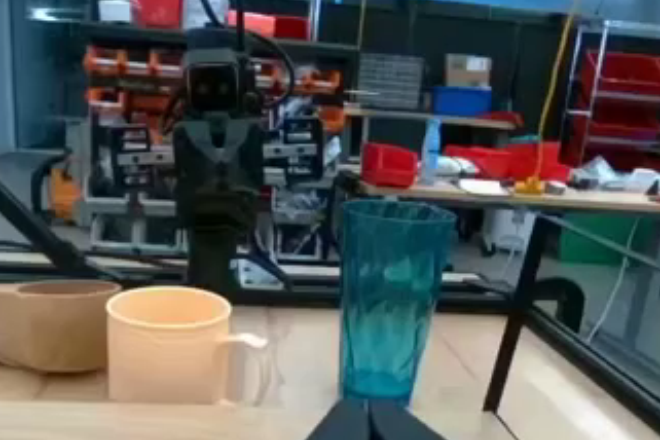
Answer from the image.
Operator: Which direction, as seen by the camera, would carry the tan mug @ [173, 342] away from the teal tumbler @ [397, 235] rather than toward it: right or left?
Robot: Left
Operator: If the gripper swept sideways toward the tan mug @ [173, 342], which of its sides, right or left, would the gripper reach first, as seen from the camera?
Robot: Right
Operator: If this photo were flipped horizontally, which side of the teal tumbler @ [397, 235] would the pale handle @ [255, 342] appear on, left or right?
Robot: Right
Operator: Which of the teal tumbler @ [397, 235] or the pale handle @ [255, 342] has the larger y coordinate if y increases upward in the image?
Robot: The teal tumbler
